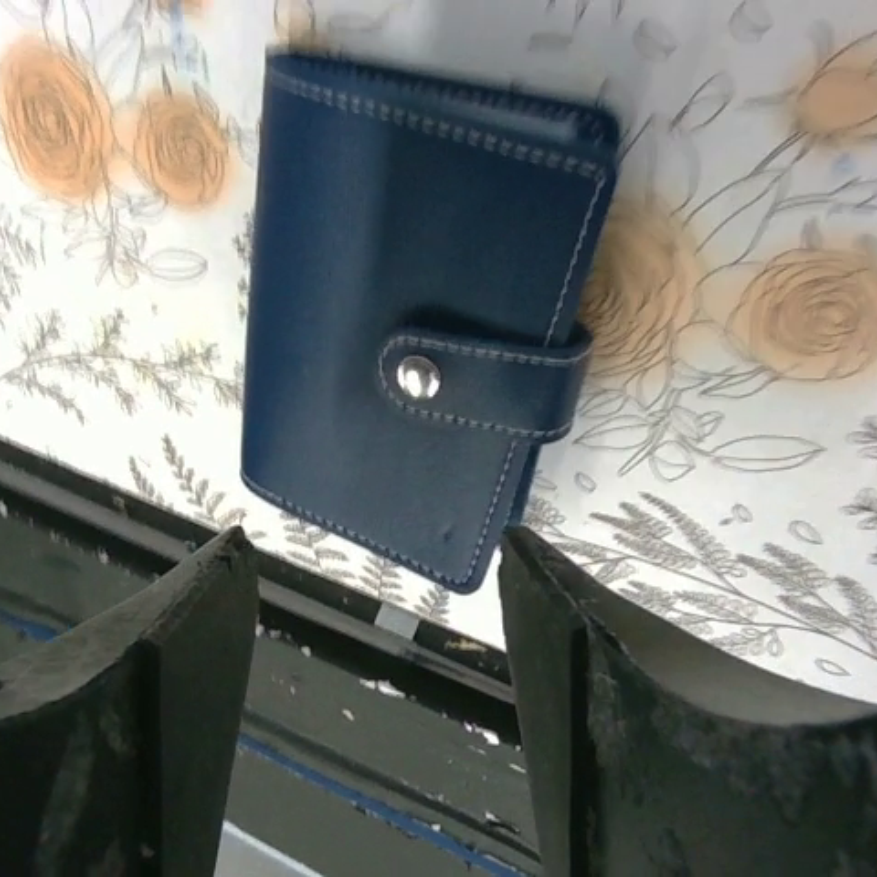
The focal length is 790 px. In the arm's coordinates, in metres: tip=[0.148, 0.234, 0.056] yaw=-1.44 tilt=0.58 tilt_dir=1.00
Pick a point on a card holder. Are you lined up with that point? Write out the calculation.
Card holder: pixel (435, 181)
Spot straight below the gripper: (448, 460)
Offset right in the image ≈ -0.005 m
Offset up in the image ≈ 0.059 m
Image right, in the arm's axes = (cos(yaw), sin(yaw)) = (cos(-1.44), sin(-1.44)) = (0.130, -0.991)
Image up, in the arm's axes = (-sin(yaw), cos(yaw)) = (0.991, 0.130)
Move = offset right × image right + offset up × image up = -0.005 × (0.130, -0.991) + 0.059 × (0.991, 0.130) = (0.058, 0.013) m
Goal = tip + move = (0.148, 0.234) + (0.058, 0.013) = (0.206, 0.247) m
Distance to move = √(0.058² + 0.013²) = 0.059 m
Lined up (within 0.02 m)? 0.059 ≥ 0.02, so no
